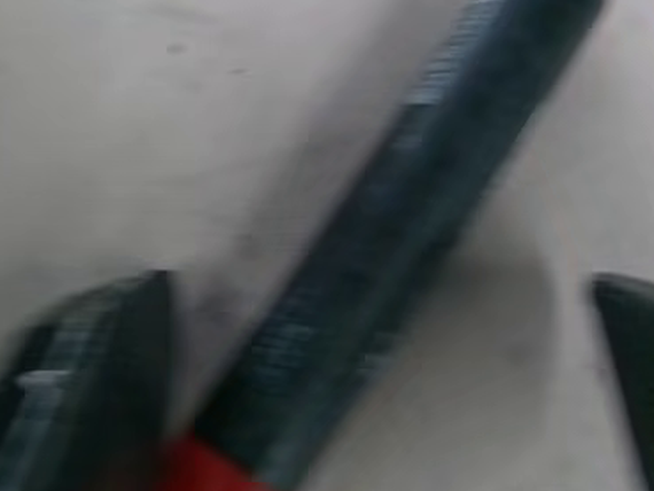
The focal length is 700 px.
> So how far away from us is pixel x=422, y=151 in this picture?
~0.097 m.
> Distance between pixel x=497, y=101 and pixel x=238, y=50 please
~0.042 m.
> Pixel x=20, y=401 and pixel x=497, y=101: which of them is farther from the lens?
Pixel x=497, y=101.
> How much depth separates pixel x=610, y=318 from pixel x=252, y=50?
~0.022 m.
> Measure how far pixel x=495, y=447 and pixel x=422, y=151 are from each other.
~0.043 m.
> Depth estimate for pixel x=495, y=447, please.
~0.101 m.
